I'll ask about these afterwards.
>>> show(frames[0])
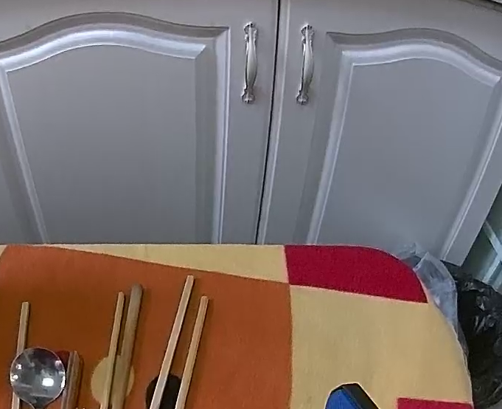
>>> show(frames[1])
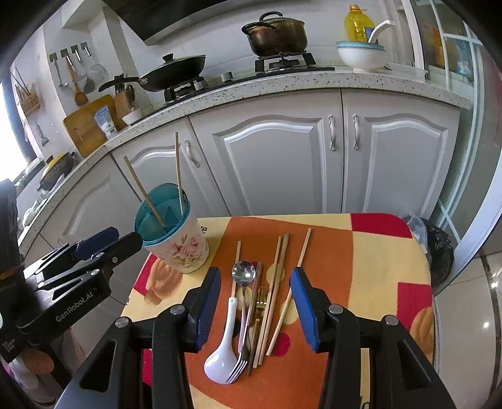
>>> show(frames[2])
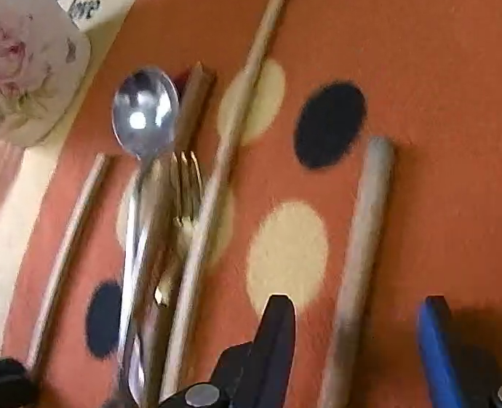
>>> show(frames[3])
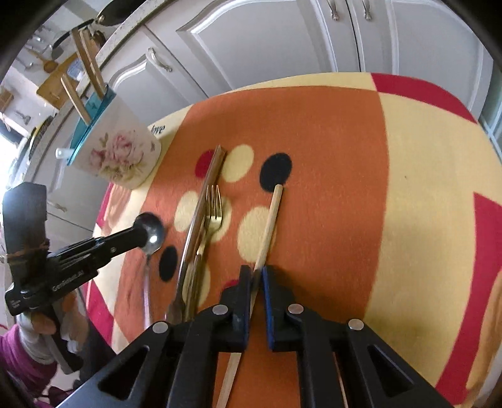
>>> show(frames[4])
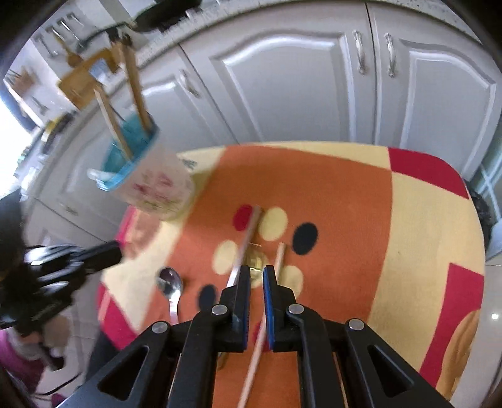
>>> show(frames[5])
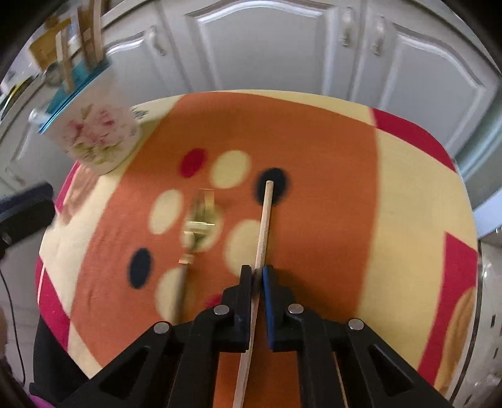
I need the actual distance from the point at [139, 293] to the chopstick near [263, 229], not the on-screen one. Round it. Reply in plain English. A straight line from the point at [139, 293] to the chopstick near [263, 229] would be 4 inches long.
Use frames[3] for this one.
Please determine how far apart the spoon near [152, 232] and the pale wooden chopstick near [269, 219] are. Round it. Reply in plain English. From the spoon near [152, 232] to the pale wooden chopstick near [269, 219] it is 5 inches.
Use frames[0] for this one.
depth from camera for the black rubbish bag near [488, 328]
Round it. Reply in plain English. Seen from the camera, the black rubbish bag near [488, 328] lies at a depth of 28 inches.
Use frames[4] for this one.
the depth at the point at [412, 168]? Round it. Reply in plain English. The depth of the point at [412, 168] is 7 inches.
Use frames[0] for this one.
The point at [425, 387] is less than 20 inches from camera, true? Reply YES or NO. YES.
